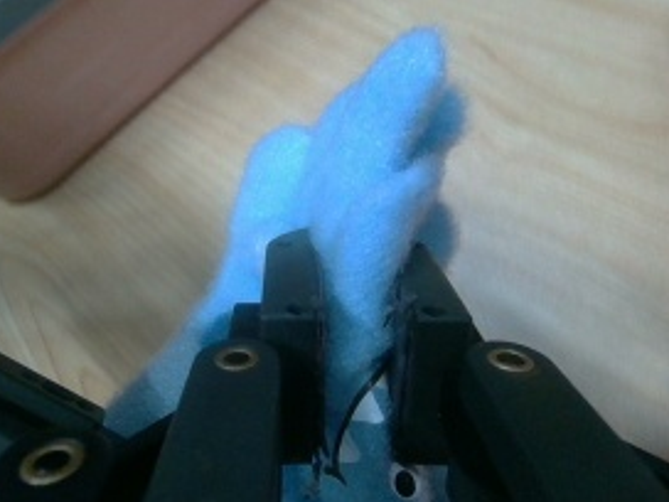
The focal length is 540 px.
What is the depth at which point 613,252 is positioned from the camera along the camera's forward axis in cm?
19.0

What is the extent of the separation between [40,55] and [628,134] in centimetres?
23.9

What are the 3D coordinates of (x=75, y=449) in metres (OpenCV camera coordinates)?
(-0.028, 0.021, 0.055)

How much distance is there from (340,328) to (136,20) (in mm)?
218

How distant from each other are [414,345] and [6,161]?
234 millimetres

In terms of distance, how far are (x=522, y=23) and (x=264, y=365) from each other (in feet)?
0.777

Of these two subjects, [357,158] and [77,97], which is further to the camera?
[77,97]

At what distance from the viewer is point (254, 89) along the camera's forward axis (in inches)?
10.48

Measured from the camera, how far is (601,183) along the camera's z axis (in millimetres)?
204

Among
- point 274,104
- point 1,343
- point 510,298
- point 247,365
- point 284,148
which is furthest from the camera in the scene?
point 274,104

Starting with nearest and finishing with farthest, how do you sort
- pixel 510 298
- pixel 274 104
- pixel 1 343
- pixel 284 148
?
pixel 284 148 → pixel 510 298 → pixel 1 343 → pixel 274 104

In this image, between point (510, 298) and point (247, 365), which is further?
point (510, 298)

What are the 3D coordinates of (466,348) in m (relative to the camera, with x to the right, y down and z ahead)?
(0.018, 0.013, 0.075)

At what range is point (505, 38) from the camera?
24.8 centimetres

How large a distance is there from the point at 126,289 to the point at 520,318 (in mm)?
156

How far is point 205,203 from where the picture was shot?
23.7 centimetres

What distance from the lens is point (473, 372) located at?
0.069 m

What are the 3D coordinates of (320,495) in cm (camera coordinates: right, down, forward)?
(-0.2, 3.8, 8.3)

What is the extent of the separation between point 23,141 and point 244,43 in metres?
0.124

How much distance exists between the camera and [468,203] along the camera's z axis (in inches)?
8.29

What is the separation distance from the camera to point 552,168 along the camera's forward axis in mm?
211

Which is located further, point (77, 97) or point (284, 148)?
point (77, 97)

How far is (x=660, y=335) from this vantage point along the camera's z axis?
0.174 meters
